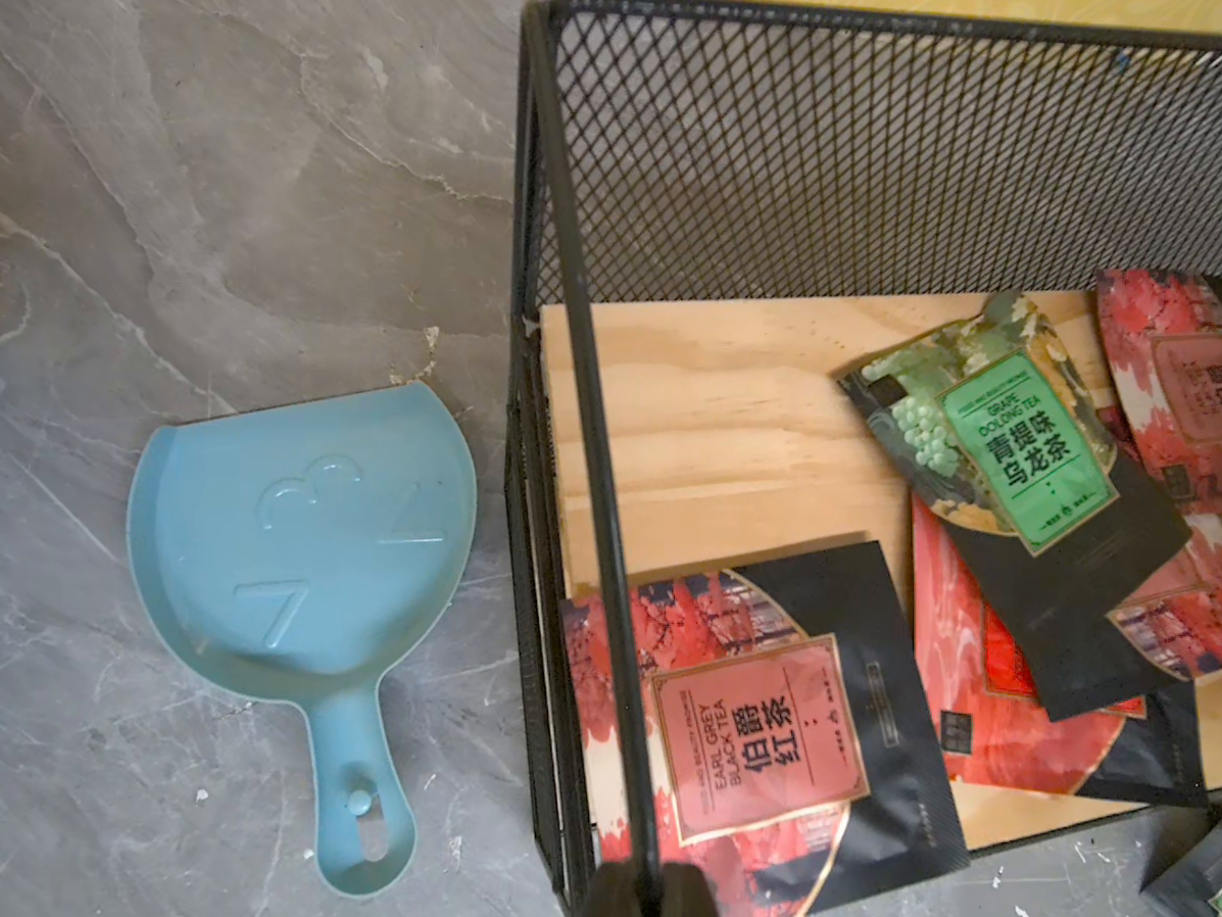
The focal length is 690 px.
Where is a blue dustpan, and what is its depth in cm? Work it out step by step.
Location: (301, 514)
Edges: (282, 407), (369, 894)
Apparent size = √((369 − 282)² + (894 − 407)²) = 495 px
Physical size ≈ 20.6 cm
Depth = focal length × physical size / apparent size = 690 × 20.6 / 495 = 28.7 cm
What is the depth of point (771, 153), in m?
0.16
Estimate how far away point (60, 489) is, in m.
0.30
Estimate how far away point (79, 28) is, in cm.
34.8
